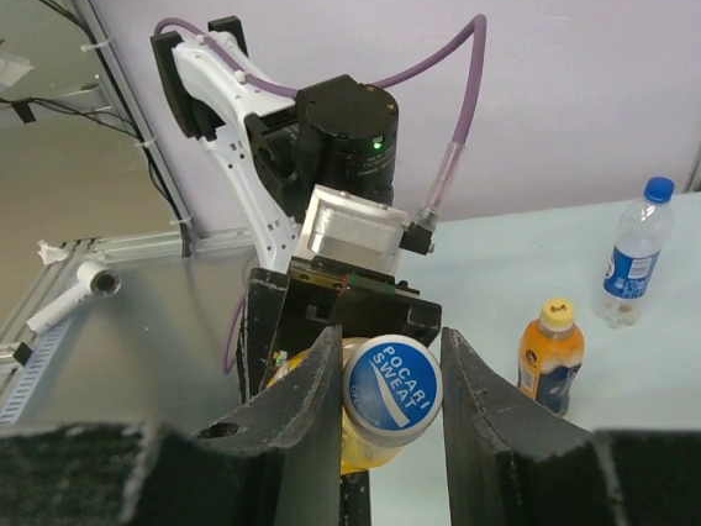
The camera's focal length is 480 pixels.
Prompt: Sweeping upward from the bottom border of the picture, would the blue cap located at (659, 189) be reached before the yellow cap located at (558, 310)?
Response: No

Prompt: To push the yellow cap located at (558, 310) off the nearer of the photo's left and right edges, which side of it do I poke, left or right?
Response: Left

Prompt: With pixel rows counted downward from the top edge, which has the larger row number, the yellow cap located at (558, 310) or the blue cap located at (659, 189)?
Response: The yellow cap

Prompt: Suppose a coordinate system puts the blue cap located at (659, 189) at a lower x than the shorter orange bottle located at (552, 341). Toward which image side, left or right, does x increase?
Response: Left

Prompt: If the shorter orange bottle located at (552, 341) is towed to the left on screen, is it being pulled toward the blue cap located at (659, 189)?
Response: No

